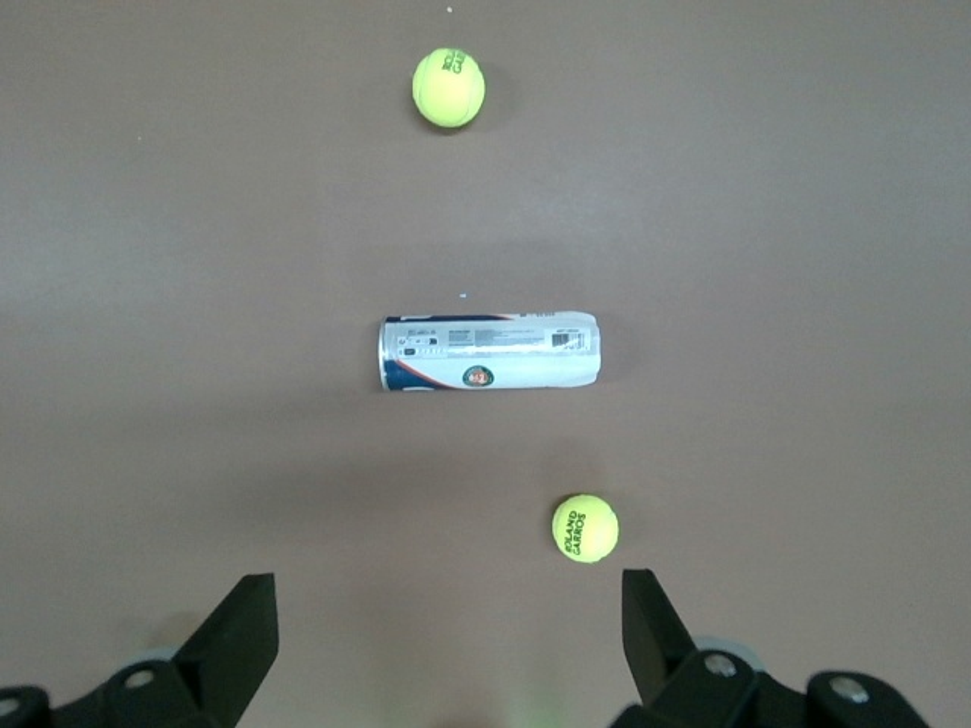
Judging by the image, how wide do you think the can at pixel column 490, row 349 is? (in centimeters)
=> My estimate is 7.2 cm.
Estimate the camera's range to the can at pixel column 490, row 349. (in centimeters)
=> Depth: 55.3 cm.
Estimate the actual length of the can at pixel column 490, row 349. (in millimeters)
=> Estimated 208 mm.
